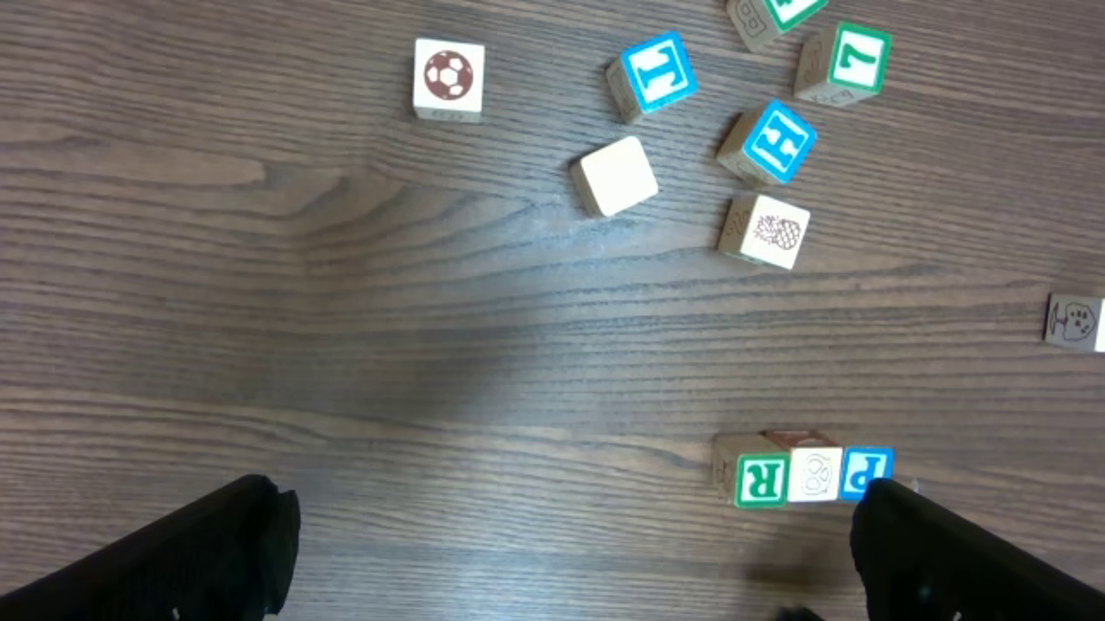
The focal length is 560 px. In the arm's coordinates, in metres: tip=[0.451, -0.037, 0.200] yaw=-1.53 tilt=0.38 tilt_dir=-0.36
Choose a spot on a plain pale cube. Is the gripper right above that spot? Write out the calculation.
Plain pale cube: at (612, 173)
Going straight down, the gripper lands at: (493, 333)
Offset right in the picture ≈ 0.054 m
Offset up in the picture ≈ 0.081 m
Picture right, in the arm's axes = (cos(yaw), sin(yaw)) = (cos(-1.53), sin(-1.53)) = (0.041, -0.999)
Picture up, in the arm's axes = (-sin(yaw), cos(yaw)) = (0.999, 0.041)
Move = offset right × picture right + offset up × picture up = 0.054 × (0.041, -0.999) + 0.081 × (0.999, 0.041) = (0.083, -0.051) m
Target = tip + move = (0.451, -0.037) + (0.083, -0.051) = (0.534, -0.088) m
Length of the move = √(0.083² + (-0.051)²) = 0.097 m
Lined up (within 0.02 m)? 0.097 ≥ 0.02, so no
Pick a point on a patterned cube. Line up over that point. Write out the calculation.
Patterned cube: at (650, 75)
Going straight down, the gripper lands at: (493, 333)
Offset right in the picture ≈ 0.071 m
Offset up in the picture ≈ 0.126 m
Picture right, in the arm's axes = (cos(yaw), sin(yaw)) = (cos(-1.53), sin(-1.53)) = (0.041, -0.999)
Picture up, in the arm's axes = (-sin(yaw), cos(yaw)) = (0.999, 0.041)
Move = offset right × picture right + offset up × picture up = 0.071 × (0.041, -0.999) + 0.126 × (0.999, 0.041) = (0.129, -0.066) m
Target = tip + move = (0.451, -0.037) + (0.129, -0.066) = (0.580, -0.103) m
Length of the move = √(0.129² + (-0.066)²) = 0.145 m
Lined up before moving (within 0.02 m)? 0.145 ≥ 0.02, so no
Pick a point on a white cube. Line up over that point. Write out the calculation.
White cube: at (446, 61)
Going straight down, the gripper lands at: (493, 333)
Offset right in the picture ≈ -0.022 m
Offset up in the picture ≈ 0.128 m
Picture right, in the arm's axes = (cos(yaw), sin(yaw)) = (cos(-1.53), sin(-1.53)) = (0.041, -0.999)
Picture up, in the arm's axes = (-sin(yaw), cos(yaw)) = (0.999, 0.041)
Move = offset right × picture right + offset up × picture up = -0.022 × (0.041, -0.999) + 0.128 × (0.999, 0.041) = (0.127, 0.027) m
Target = tip + move = (0.451, -0.037) + (0.127, 0.027) = (0.578, -0.010) m
Length of the move = √(0.127² + 0.027²) = 0.130 m
Lined up before moving (within 0.02 m)? 0.130 ≥ 0.02, so no
